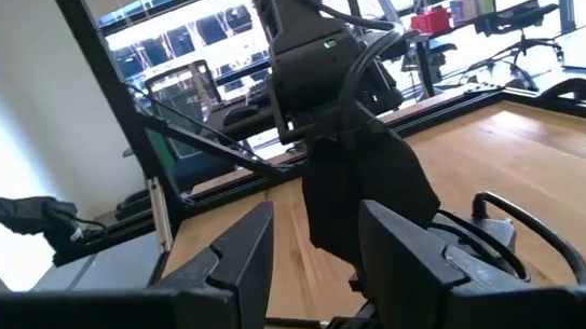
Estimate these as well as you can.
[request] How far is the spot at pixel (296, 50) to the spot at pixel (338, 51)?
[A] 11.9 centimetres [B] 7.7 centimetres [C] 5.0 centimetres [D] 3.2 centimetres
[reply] D
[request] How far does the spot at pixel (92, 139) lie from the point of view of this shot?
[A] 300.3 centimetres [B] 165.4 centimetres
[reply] A
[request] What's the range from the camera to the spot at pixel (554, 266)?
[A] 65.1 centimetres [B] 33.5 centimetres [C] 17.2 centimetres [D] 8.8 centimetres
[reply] B
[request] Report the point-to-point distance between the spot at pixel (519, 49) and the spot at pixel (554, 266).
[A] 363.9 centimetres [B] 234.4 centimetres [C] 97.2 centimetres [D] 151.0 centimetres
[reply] A
